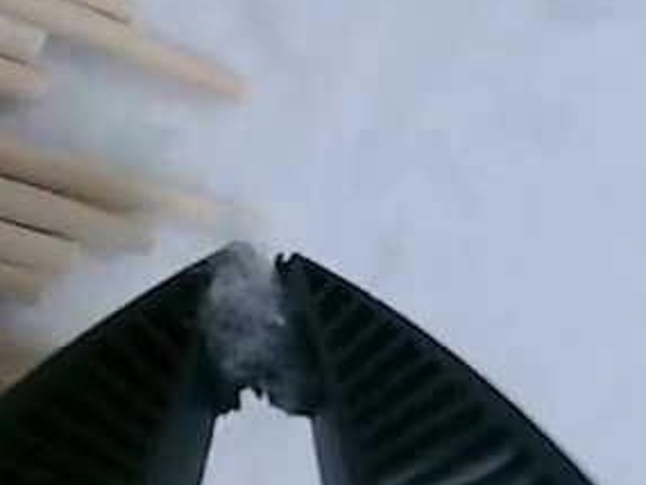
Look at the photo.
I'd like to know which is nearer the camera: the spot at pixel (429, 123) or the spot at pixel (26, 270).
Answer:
spot at pixel (26, 270)
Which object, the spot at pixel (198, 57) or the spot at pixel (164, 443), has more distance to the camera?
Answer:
spot at pixel (198, 57)
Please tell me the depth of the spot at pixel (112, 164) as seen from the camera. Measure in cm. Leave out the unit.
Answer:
15.2
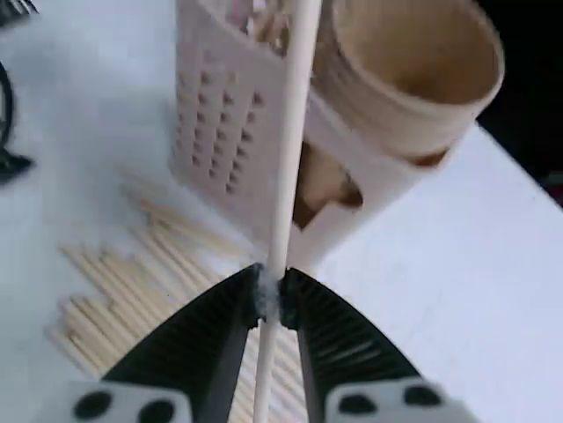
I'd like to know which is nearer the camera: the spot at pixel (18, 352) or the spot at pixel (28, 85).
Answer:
spot at pixel (18, 352)
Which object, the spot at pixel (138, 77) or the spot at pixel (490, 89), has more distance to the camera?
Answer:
spot at pixel (138, 77)
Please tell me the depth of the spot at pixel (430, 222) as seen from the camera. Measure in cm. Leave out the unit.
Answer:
36.1
